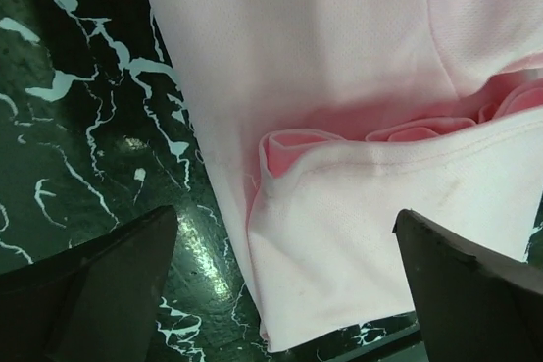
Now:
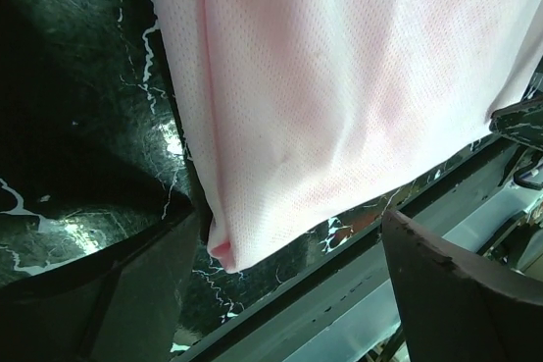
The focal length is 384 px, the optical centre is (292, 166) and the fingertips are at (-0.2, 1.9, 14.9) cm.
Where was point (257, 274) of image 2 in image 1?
[300, 353]
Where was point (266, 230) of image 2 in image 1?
[292, 328]
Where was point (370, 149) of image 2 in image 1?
[367, 291]
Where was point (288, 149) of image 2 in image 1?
[303, 289]
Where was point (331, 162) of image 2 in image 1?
[337, 296]
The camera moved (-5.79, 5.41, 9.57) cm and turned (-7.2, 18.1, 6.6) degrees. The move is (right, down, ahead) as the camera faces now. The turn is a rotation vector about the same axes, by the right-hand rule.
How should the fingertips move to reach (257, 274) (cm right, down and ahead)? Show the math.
In image 1: (300, 353)
Lens distortion: small
Corrected for the turn = (300, 353) rotated by (7.2, -18.1, -6.6) degrees = (197, 306)
Parallax in x = 197 − 257 = -60 px
Pixels from centre = 197 − 292 = -95 px
Depth = (focal length × move right − pixels from centre × move ahead) / parallax = (384 × (-5.79) − (-95) × 9.57) / (-60) = (-2223.36 − (-909.15)) / (-60) = -1314.21 / (-60) = 21.9 cm
Right of the camera = (x − centre x) × depth / focal length = (257 − 292) × 21.9 / 384 = -2.0 cm
Down from the camera = (y − centre y) × depth / focal length = (274 − 166) × 21.9 / 384 = 6.2 cm
Offset = (right, down, depth) − fingertips = (-2.0, 6.2, 21.9) − (-0.2, 1.9, 14.9) = (-1.8, 4.3, 7.0) cm
Between the fingers? no
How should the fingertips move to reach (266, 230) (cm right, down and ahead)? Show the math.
In image 1: (292, 328)
Lens distortion: small
Corrected for the turn = (292, 328) rotated by (7.2, -18.1, -6.6) degrees = (186, 285)
Parallax in x = 186 − 266 = -80 px
Pixels from centre = 186 − 292 = -106 px
Depth = (focal length × move right − pixels from centre × move ahead) / parallax = (384 × (-5.79) − (-106) × 9.57) / (-80) = (-2223.36 − (-1014.42)) / (-80) = -1208.94 / (-80) = 15.1 cm
Right of the camera = (x − centre x) × depth / focal length = (266 − 292) × 15.1 / 384 = -1.0 cm
Down from the camera = (y − centre y) × depth / focal length = (230 − 166) × 15.1 / 384 = 2.5 cm
Offset = (right, down, depth) − fingertips = (-1.0, 2.5, 15.1) − (-0.2, 1.9, 14.9) = (-0.8, 0.6, 0.2) cm
Between the fingers? yes
